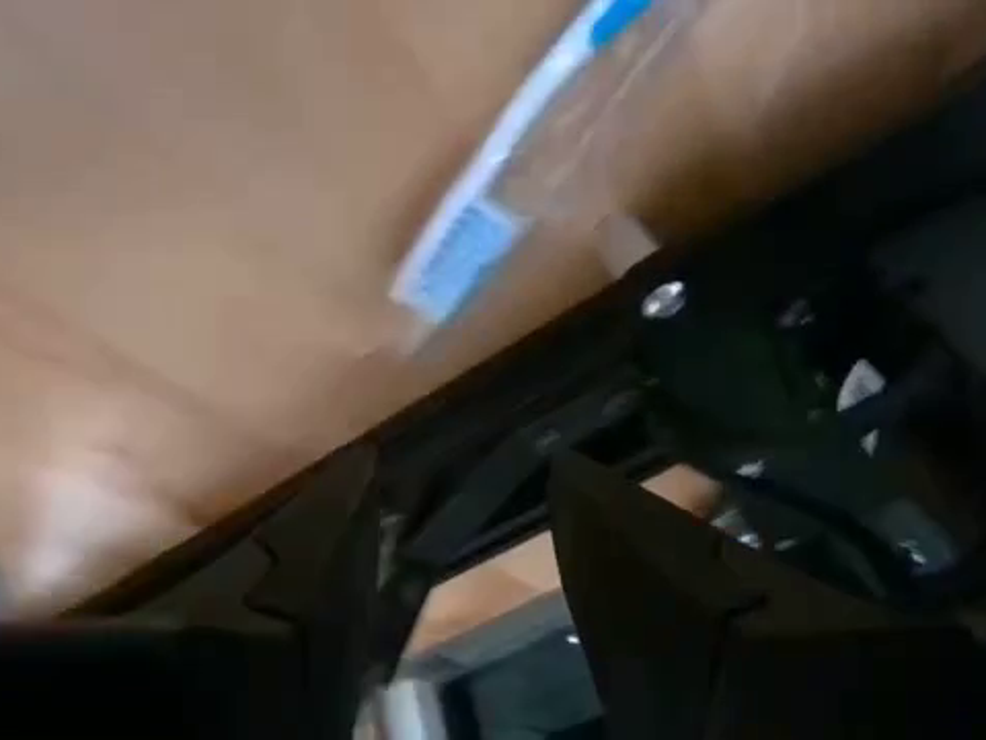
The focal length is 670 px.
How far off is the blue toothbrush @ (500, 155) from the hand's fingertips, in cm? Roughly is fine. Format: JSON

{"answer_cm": 7}

